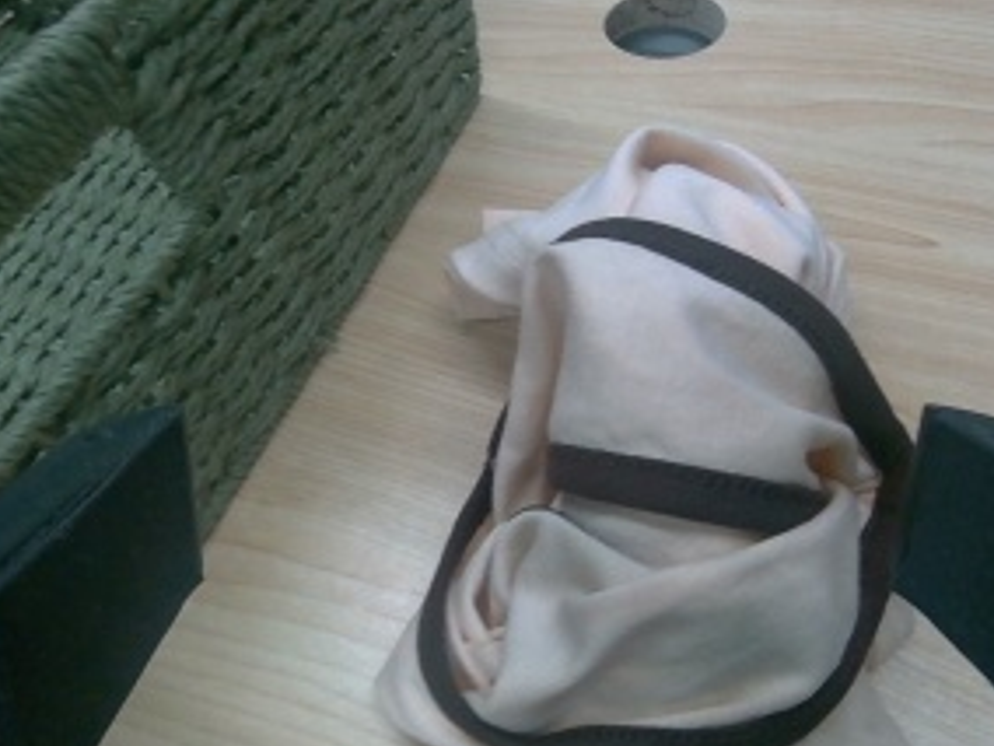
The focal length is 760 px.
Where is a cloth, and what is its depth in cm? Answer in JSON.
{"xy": [635, 618], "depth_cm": 12.2}
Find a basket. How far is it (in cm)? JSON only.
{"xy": [12, 215], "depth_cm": 13.5}
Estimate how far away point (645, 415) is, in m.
0.131
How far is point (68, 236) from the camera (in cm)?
28.2
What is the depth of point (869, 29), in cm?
29.9
